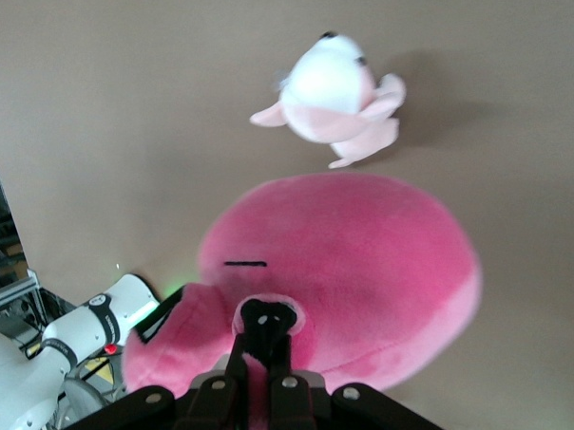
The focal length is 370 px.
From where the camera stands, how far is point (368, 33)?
486mm

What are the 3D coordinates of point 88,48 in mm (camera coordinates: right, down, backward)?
(-422, -354, -780)

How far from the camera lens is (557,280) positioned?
469mm

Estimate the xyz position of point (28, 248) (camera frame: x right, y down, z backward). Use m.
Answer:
(-0.935, 0.120, -1.315)

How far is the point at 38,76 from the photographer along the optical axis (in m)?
0.91

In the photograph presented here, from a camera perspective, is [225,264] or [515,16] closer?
[225,264]

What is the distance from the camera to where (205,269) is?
208 mm

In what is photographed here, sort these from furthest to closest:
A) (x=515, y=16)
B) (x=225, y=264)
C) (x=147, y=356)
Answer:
(x=515, y=16), (x=225, y=264), (x=147, y=356)

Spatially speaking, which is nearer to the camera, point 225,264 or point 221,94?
point 225,264

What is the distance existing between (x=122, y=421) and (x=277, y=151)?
1.803 feet

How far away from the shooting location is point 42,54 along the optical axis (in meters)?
0.87

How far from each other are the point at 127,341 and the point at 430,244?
164 mm

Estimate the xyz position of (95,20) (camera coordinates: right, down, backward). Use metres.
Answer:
(-0.387, -0.393, -0.741)

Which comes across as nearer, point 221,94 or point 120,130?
point 221,94

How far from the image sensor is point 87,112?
2.813 ft

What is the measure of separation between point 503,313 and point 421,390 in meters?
0.22

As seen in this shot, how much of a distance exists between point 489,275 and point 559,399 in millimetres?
208

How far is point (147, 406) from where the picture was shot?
0.10 meters

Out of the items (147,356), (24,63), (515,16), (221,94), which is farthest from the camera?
(24,63)

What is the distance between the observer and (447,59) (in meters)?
0.45

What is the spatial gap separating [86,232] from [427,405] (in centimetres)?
96.2

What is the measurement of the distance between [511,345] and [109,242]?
947mm

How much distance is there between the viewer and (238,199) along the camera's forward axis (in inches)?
27.68
